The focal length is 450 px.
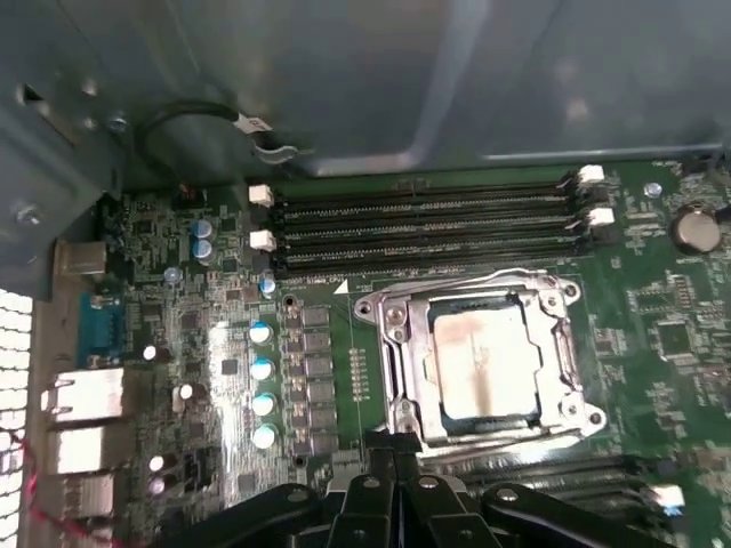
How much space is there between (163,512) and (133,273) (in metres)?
0.10

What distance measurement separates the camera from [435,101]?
0.17 m

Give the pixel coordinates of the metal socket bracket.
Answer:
(395,343)

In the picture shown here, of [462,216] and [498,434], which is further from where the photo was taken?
[462,216]

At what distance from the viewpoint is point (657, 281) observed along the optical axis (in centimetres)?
21.2

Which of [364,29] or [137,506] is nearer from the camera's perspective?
[364,29]

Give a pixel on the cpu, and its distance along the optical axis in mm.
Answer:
(479, 361), 190 mm

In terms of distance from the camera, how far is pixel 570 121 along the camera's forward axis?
0.19 meters

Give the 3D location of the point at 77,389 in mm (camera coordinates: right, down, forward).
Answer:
(-102, 39, 158)

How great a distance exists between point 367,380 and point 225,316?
6.7cm

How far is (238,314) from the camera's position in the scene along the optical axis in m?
0.20

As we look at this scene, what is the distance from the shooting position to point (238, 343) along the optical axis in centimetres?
19.4

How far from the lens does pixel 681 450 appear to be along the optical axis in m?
0.20

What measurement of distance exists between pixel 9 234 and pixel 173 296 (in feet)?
0.23

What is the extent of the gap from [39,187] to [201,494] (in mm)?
127

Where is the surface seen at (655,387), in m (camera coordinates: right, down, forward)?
(0.130, 0.048, 0.200)

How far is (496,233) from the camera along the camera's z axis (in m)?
0.21

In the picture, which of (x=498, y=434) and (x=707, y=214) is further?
(x=707, y=214)

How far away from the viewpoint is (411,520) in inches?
4.15
